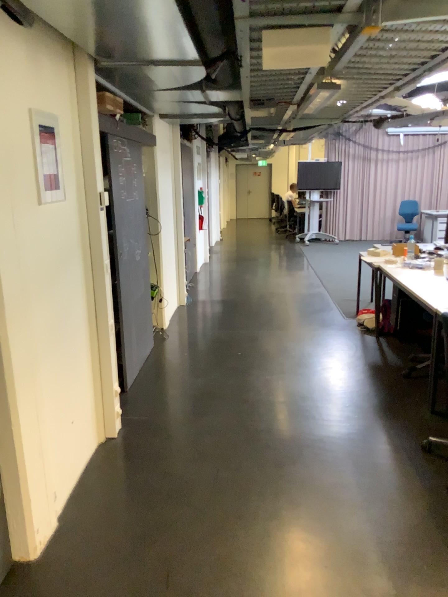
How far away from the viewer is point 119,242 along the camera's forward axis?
3.66 meters

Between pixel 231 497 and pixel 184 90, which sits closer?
pixel 231 497

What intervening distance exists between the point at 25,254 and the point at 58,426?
88cm

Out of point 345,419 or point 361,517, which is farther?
point 345,419

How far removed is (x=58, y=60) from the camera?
239 centimetres

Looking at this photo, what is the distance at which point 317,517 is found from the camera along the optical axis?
2338 mm

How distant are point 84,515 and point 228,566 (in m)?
0.77

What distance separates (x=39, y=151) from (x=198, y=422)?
1969 millimetres

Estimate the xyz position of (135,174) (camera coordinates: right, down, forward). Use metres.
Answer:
(-0.68, -0.91, 3.82)

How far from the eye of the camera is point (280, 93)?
3219 mm

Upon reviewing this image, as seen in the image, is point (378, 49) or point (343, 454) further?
point (343, 454)

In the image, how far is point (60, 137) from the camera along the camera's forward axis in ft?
7.91

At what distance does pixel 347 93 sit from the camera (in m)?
3.41

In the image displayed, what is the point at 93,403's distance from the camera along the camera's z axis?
2.91 metres

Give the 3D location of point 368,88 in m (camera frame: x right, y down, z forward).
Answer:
(0.96, -1.34, 3.25)

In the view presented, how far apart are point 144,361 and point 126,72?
233 cm

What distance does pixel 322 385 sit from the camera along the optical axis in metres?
3.80

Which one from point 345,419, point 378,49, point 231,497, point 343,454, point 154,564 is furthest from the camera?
point 345,419

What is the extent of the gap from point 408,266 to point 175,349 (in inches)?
91.5

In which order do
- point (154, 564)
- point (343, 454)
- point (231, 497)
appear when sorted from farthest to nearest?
point (343, 454), point (231, 497), point (154, 564)

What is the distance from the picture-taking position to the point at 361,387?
3736mm

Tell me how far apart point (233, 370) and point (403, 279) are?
1576mm

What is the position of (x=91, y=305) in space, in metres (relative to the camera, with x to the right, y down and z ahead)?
(-0.77, 0.08, 2.86)
